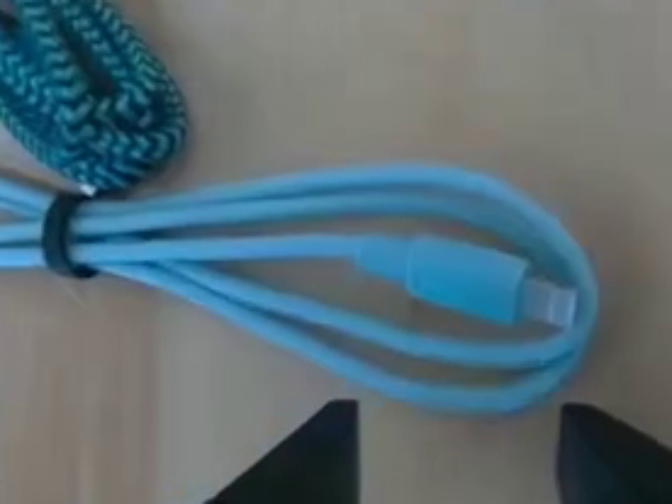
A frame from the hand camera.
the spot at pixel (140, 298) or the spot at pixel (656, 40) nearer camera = spot at pixel (656, 40)
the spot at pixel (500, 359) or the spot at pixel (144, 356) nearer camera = spot at pixel (500, 359)
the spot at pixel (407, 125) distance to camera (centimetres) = 11.1
